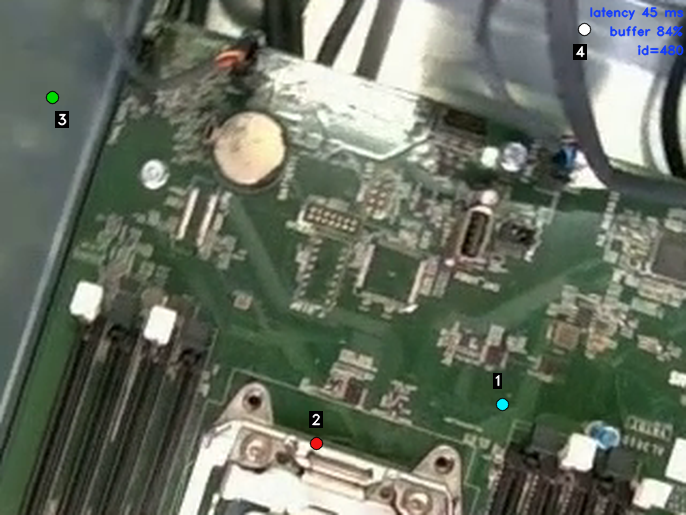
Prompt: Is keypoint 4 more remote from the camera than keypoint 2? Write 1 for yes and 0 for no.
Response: 1

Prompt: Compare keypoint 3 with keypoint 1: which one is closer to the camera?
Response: keypoint 3

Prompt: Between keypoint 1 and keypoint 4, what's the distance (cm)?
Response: 11.5 cm

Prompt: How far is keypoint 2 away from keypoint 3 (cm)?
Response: 11.2 cm

